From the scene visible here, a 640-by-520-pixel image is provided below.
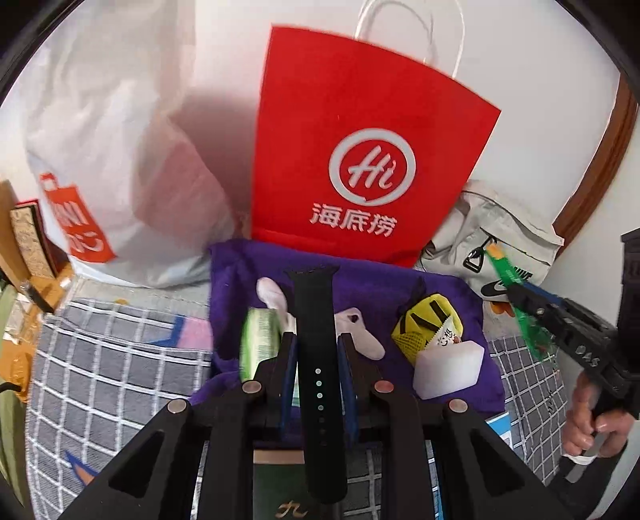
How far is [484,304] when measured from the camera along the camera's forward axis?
37.5cm

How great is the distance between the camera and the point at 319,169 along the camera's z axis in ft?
0.712

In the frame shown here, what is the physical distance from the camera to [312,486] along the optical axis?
0.087 m

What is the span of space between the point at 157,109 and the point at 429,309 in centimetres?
35.1

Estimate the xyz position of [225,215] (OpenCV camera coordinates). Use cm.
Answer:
(-10.3, -7.1, 26.1)

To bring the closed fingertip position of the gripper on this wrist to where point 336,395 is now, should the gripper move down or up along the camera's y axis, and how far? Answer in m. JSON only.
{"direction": "down", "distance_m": 0.022}

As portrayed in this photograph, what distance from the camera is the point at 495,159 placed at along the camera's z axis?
0.311 m

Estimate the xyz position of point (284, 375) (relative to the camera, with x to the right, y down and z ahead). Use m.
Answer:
(-0.012, 0.037, 0.087)

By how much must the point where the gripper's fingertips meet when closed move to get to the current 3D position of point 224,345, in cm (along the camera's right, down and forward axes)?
(-8.2, 2.5, 7.2)

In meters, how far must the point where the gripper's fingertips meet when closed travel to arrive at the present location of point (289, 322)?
0.109

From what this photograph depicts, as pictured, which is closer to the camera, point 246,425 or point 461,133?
point 246,425

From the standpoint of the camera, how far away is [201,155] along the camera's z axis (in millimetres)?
281

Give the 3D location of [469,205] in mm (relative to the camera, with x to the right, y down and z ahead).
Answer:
(209, -100, 278)

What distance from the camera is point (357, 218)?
26.4 centimetres

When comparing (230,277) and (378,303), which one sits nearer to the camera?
(230,277)

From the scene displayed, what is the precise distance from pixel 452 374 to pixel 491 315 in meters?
0.230

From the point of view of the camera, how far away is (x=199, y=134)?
26.3 cm

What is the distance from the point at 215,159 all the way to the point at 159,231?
0.169 metres

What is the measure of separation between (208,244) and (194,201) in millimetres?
55

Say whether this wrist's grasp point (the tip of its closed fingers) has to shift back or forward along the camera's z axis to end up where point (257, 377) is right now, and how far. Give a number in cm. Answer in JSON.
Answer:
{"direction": "back", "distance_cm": 4.2}

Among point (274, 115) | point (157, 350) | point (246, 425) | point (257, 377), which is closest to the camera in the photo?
point (246, 425)

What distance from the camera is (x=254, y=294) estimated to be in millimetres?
276

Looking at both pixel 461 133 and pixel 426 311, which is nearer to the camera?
pixel 461 133

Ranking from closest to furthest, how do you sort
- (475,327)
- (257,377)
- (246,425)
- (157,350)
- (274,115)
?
(246,425)
(257,377)
(274,115)
(157,350)
(475,327)

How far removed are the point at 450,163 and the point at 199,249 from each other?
27.6cm

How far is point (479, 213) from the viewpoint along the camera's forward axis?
0.278 m

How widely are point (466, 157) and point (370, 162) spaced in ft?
0.352
